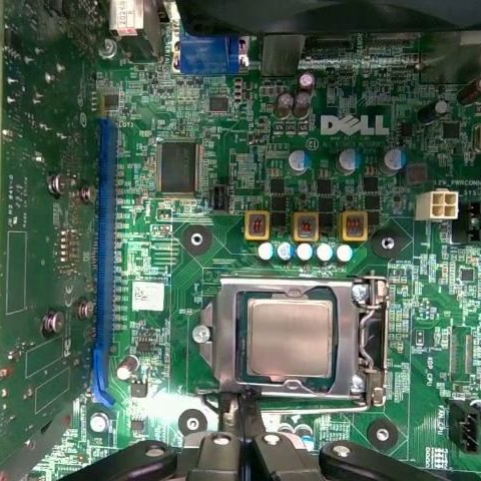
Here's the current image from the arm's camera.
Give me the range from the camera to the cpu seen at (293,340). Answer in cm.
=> 15.3 centimetres
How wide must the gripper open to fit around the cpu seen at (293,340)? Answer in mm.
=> 33 millimetres
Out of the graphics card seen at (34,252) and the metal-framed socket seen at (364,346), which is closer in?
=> The graphics card
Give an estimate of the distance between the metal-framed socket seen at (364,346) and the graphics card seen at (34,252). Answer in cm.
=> 12.2 centimetres
